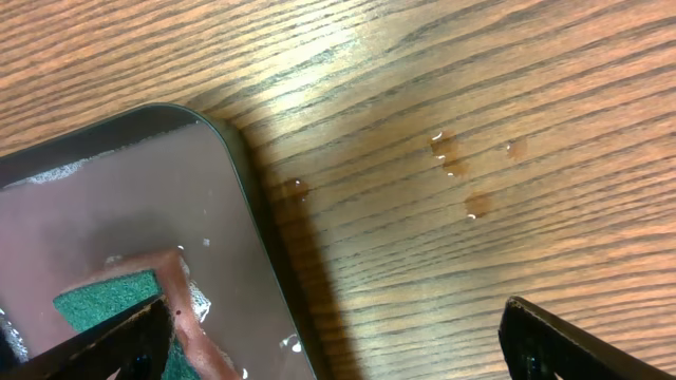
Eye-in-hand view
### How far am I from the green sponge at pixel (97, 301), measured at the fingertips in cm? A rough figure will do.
roughly 15 cm

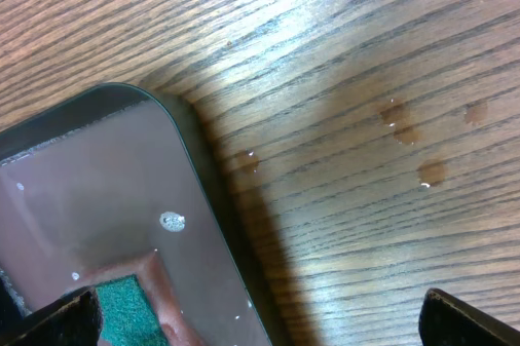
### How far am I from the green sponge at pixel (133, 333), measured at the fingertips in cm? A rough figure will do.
roughly 14 cm

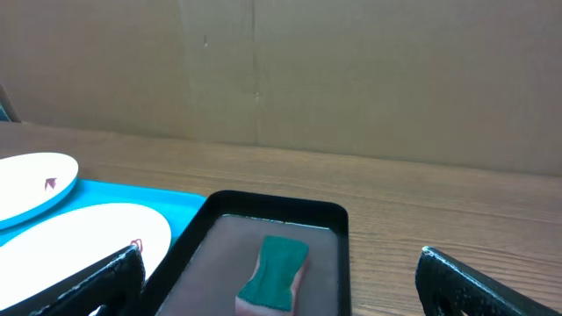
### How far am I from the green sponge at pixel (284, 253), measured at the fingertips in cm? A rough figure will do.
roughly 23 cm

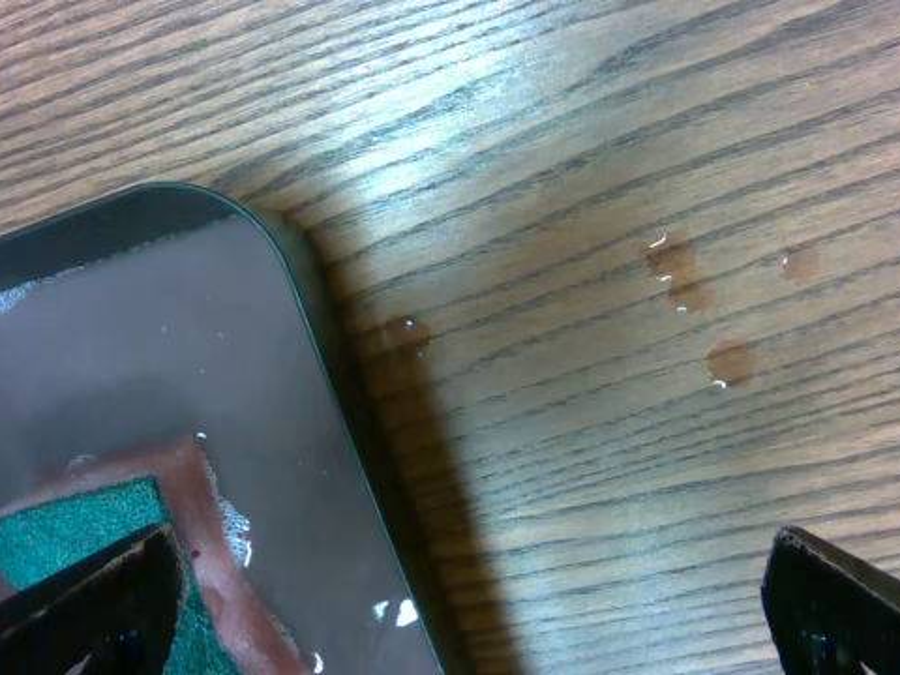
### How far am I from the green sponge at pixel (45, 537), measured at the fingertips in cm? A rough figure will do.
roughly 15 cm

